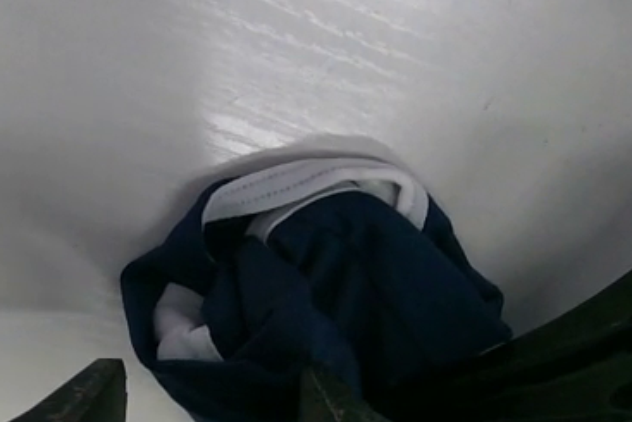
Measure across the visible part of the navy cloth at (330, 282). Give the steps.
True size ≈ 8.1 cm
Opposite edges: (171, 397), (437, 206)
Size in pixels = √((437 − 171)² + (397 − 206)²) = 327 px
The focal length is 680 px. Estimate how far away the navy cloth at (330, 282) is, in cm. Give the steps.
Depth = focal length × true size ÷ size in pixels = 680 × 8.1 ÷ 327 = 16.8 cm
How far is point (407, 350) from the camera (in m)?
0.175
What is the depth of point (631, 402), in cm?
14.2
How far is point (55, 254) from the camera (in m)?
0.152
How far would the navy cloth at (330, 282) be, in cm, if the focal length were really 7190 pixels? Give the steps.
Depth = focal length × true size ÷ size in pixels = 7190 × 8.1 ÷ 327 = 178.1 cm
